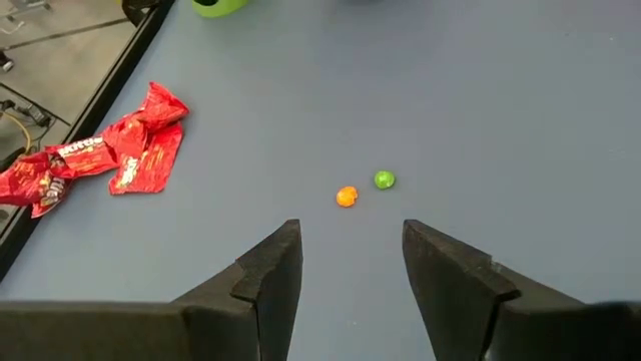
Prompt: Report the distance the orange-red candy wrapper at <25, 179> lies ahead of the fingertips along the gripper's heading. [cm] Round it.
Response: 21

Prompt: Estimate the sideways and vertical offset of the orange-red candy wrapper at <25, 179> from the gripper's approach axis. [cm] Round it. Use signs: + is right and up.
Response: -31, -5

